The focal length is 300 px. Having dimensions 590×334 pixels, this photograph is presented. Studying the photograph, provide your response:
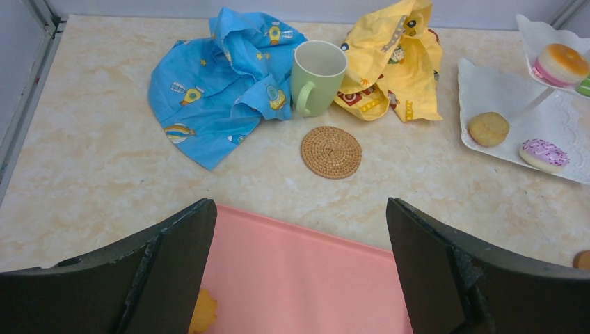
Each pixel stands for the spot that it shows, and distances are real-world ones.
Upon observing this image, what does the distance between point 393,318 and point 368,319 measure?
3.2 centimetres

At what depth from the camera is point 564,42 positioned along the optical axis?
0.508 meters

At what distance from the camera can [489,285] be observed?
67 mm

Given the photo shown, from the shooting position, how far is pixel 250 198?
42.2cm

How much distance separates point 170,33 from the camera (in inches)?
22.73

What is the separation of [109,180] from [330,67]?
361mm

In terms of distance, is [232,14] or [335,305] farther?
[232,14]

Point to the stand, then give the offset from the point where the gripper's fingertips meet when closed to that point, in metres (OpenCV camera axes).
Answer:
[497, 88], offset (0.409, -0.183, 0.466)

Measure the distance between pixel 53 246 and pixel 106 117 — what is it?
199mm

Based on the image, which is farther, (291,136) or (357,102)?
(357,102)

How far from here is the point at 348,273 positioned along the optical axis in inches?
15.11

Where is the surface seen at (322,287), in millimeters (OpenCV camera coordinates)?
(28, 149, 370)

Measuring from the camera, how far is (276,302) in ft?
1.161

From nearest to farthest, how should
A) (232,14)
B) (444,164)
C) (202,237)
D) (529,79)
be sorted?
(202,237) → (232,14) → (444,164) → (529,79)

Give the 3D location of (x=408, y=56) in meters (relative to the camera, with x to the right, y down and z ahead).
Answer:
(0.221, -0.225, 0.605)

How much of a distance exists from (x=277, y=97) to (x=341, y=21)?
0.349 metres

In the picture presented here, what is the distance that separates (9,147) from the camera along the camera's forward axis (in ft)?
1.494

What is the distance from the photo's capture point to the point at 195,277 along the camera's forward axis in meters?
0.122
